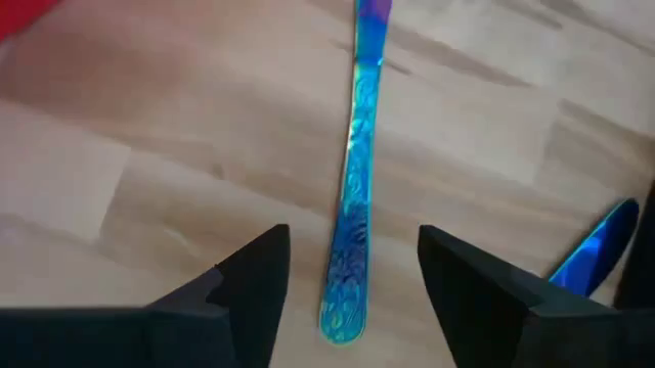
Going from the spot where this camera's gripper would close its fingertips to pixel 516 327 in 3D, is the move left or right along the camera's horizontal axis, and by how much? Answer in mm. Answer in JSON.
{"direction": "right", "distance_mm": 25}

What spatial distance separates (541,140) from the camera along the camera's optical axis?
150mm

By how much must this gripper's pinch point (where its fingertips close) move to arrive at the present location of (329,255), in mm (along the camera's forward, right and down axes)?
(29, -10, 12)

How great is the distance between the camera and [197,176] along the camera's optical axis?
0.13 meters

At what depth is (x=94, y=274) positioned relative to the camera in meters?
0.13

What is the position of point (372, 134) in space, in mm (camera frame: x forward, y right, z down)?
(140, 19, -20)

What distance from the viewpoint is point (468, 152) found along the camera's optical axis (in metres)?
0.15

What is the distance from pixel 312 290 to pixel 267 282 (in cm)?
6.4

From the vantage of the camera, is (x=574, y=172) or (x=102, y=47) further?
(x=574, y=172)

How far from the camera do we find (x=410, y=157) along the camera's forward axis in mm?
143

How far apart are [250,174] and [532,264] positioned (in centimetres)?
13.2

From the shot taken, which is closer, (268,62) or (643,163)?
(268,62)

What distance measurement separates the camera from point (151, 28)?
13.0 cm

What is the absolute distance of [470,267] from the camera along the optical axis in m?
0.08

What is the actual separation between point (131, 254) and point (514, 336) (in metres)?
0.13

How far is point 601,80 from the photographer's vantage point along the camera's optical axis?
0.15m

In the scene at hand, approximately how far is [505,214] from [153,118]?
0.15 meters

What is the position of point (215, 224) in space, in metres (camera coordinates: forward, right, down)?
(0.133, -0.045, 0.017)

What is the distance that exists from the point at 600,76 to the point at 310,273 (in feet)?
0.53

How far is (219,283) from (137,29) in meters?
0.12

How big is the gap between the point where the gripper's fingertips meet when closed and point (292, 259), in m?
0.04

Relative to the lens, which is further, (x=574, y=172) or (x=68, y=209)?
(x=574, y=172)

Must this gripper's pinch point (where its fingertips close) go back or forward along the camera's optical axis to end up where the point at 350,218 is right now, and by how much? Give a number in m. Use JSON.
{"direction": "forward", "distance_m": 0.029}

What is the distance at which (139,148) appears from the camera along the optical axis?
0.13 metres

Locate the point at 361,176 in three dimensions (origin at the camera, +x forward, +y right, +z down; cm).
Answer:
(13.9, 1.5, -0.2)
